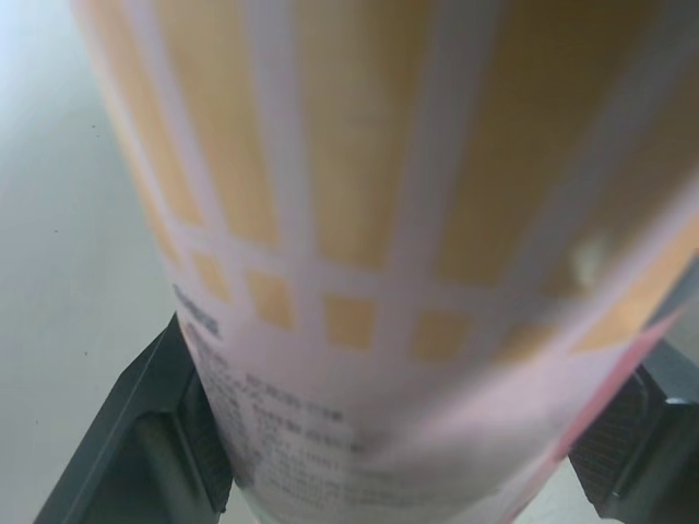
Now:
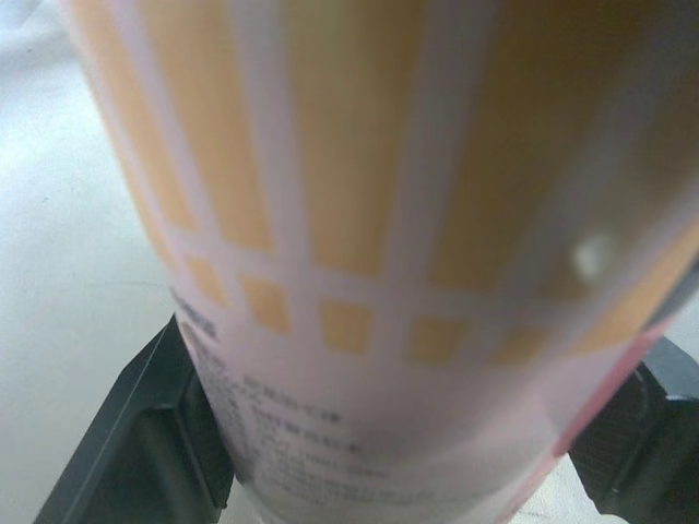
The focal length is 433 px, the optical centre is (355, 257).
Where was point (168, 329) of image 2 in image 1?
on the gripper
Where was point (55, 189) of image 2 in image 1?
out of view
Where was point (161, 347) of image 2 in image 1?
on the gripper
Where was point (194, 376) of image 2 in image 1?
on the gripper
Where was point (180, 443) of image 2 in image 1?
on the gripper
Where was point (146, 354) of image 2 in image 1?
on the gripper
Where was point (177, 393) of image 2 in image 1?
on the gripper
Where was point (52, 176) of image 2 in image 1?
out of view
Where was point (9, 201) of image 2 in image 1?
out of view
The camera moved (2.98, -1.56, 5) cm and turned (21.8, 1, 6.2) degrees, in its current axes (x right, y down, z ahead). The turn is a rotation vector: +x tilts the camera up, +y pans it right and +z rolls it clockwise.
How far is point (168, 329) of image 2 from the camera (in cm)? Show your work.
Match in image 1: it moves with the camera, so can't triangulate
Depth ≈ 7.0 cm
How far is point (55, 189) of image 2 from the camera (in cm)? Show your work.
Match in image 1: out of view, so can't triangulate
Depth ≈ 17.7 cm
